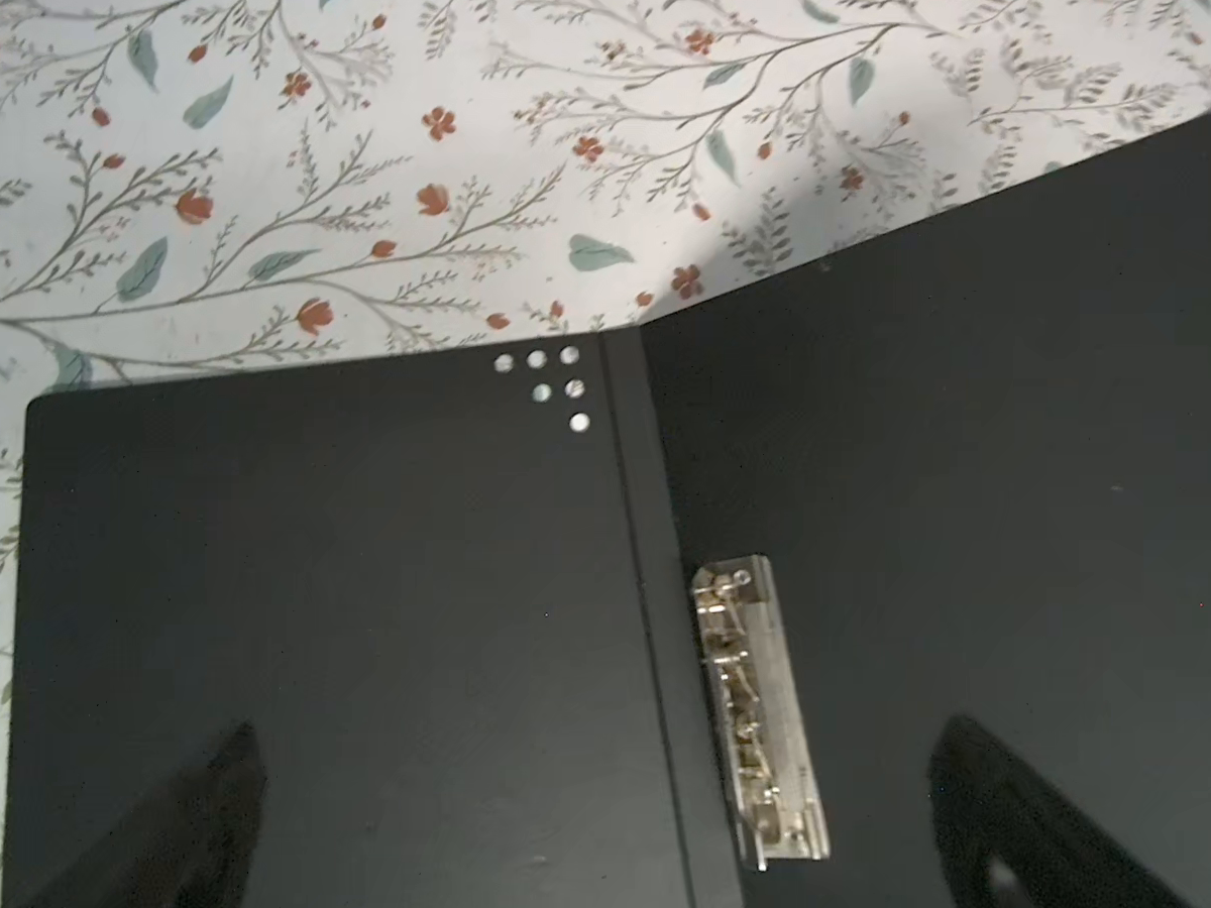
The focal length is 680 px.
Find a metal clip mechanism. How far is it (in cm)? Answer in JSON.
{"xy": [739, 615], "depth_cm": 27.0}
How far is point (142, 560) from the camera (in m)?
0.27
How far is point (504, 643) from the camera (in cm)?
27.3
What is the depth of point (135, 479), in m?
0.27
